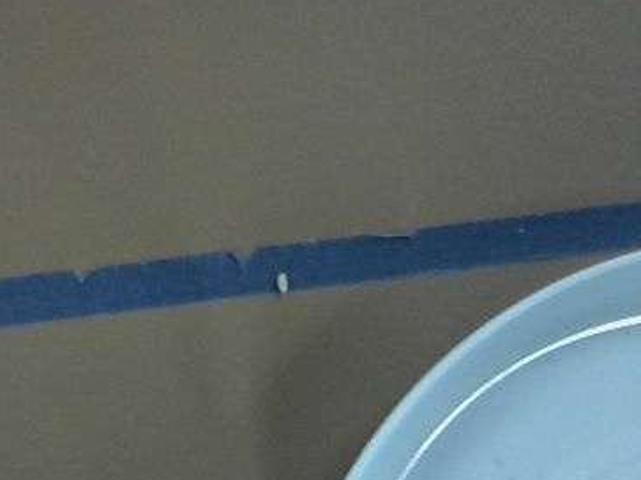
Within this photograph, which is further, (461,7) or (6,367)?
(461,7)

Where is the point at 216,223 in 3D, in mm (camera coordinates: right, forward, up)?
(-22, 168, 3)

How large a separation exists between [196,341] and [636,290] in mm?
88

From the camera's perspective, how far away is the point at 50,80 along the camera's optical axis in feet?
0.545

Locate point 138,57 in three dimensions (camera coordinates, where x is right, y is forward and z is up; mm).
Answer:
(-38, 169, 38)

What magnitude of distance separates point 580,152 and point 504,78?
0.023 metres

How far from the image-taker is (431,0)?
7.10 inches

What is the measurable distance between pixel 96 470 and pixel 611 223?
0.392 feet

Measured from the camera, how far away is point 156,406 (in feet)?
0.535

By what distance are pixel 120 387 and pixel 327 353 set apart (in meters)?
0.042

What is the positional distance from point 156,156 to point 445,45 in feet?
0.219

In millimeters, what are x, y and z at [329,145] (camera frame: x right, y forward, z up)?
(2, 174, 20)

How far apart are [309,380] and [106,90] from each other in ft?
0.240

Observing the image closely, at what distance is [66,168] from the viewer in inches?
6.49

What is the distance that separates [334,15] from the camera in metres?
0.177

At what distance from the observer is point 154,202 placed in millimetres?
167

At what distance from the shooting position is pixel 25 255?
0.532 ft

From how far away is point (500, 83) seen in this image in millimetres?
181

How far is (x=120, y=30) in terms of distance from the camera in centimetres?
16.9
